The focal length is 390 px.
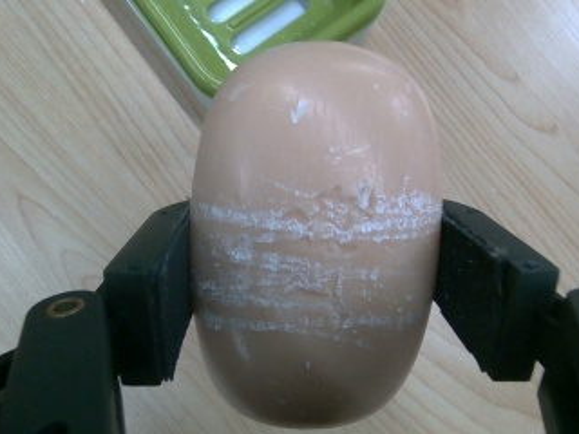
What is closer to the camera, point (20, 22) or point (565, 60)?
point (20, 22)

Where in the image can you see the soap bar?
(317,225)

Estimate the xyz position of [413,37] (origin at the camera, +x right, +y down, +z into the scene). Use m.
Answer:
(0.062, -0.090, 0.194)

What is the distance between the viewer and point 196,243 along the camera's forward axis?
0.078m

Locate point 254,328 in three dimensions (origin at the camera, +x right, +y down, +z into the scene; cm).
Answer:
(-0.7, 2.2, 7.6)

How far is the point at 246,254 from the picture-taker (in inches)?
2.88

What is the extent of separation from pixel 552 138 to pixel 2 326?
0.277 metres

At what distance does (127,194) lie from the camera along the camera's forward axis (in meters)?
0.179

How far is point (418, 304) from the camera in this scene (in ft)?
0.264

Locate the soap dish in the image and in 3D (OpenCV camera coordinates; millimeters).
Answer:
(198, 42), at (-35, -67, 151)

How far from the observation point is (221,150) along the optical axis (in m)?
0.073

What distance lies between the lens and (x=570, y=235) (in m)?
0.198

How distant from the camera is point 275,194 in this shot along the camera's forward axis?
0.232ft

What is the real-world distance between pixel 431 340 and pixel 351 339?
13.3 cm

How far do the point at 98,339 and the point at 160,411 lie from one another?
5.65 inches

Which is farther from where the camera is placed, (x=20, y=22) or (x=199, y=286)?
(x=20, y=22)

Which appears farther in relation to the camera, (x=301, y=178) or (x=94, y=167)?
(x=94, y=167)

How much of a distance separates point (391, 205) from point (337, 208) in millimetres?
10

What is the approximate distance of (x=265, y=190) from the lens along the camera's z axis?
0.071 meters
